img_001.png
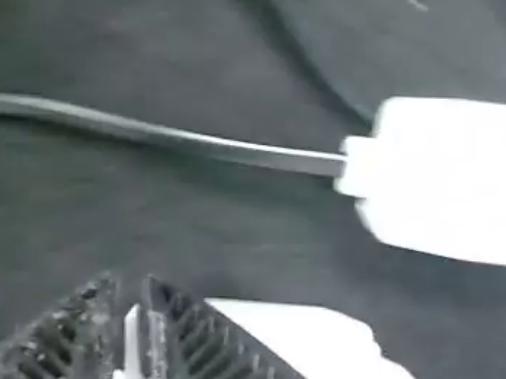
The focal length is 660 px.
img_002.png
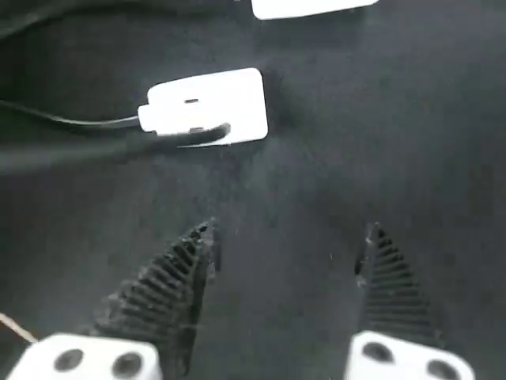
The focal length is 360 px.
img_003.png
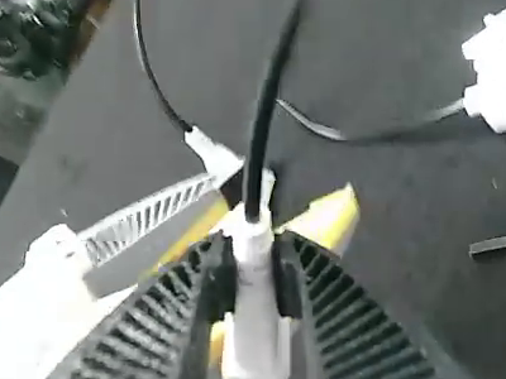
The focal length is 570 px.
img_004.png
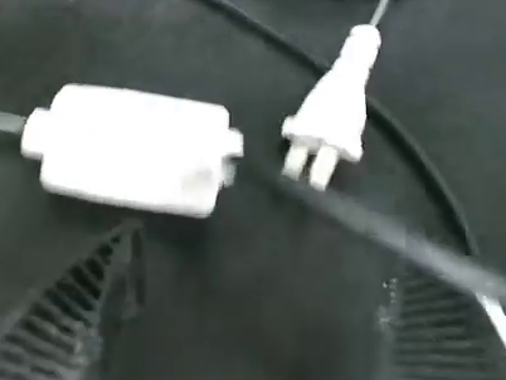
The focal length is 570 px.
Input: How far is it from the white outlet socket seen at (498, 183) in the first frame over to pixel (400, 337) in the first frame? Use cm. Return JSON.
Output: {"result_cm": 4.4}
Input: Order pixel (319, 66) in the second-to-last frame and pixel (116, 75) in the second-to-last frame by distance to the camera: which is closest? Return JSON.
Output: {"result": "pixel (319, 66) in the second-to-last frame"}
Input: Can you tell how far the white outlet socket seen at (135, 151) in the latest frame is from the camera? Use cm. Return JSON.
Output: {"result_cm": 14.5}
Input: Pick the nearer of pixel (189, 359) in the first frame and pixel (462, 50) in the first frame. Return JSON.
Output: {"result": "pixel (189, 359) in the first frame"}
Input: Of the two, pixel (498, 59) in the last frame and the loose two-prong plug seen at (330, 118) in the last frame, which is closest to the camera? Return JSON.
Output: {"result": "loose two-prong plug seen at (330, 118) in the last frame"}
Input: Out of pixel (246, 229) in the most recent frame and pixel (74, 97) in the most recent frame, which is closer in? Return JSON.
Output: {"result": "pixel (74, 97) in the most recent frame"}
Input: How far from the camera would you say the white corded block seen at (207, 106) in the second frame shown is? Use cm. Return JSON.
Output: {"result_cm": 16.4}
